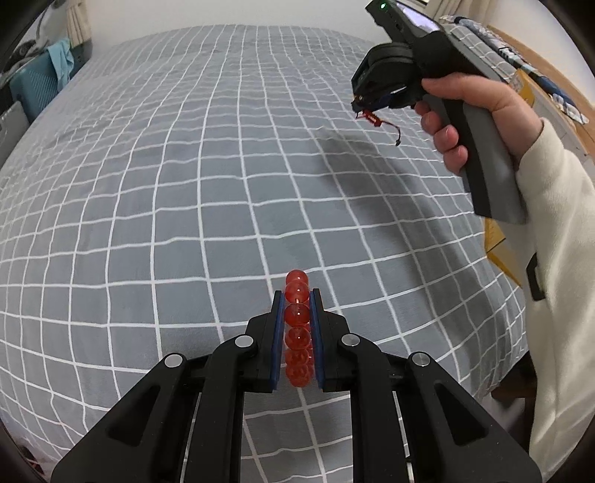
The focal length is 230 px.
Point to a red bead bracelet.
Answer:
(296, 316)

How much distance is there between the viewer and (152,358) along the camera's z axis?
0.127 metres

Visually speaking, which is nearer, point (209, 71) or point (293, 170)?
point (293, 170)

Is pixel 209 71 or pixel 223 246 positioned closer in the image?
pixel 223 246

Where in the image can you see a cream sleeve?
[558,260]

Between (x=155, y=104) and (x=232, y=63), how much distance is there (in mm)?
288

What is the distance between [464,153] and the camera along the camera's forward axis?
0.117 m

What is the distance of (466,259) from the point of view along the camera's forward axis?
22.8cm

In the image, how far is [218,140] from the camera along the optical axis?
0.835ft

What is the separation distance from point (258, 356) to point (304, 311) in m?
0.045

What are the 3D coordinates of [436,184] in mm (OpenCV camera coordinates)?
(213, -90, 289)

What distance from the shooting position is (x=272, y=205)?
21.5 centimetres

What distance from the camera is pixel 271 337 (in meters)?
0.076

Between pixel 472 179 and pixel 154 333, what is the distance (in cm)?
25.5

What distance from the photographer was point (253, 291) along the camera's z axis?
17.5cm

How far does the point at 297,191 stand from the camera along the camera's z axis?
22.9 cm

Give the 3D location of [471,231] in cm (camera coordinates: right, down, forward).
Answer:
(25.4, -1.8, 25.9)

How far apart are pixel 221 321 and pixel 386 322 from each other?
5.33 inches

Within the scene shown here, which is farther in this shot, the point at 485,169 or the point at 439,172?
the point at 439,172

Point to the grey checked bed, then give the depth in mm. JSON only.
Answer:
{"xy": [186, 186], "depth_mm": 210}
